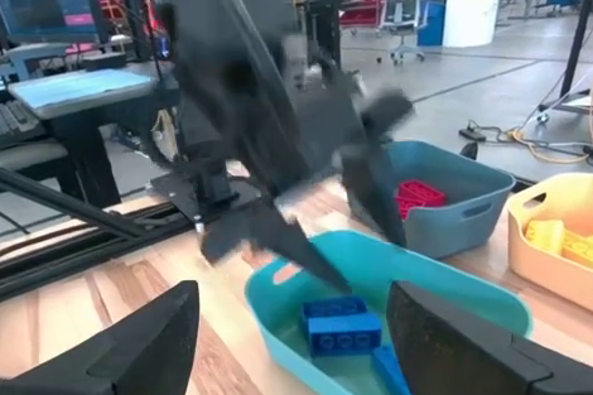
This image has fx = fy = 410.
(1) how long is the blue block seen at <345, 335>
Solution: 6.3 centimeters
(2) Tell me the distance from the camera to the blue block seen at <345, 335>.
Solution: 36.6 centimeters
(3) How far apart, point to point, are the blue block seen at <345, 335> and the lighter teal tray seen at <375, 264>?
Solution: 8.2 centimeters
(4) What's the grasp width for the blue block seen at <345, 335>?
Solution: 3.4 centimeters
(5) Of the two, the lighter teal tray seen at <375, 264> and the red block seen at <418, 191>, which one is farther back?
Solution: the red block
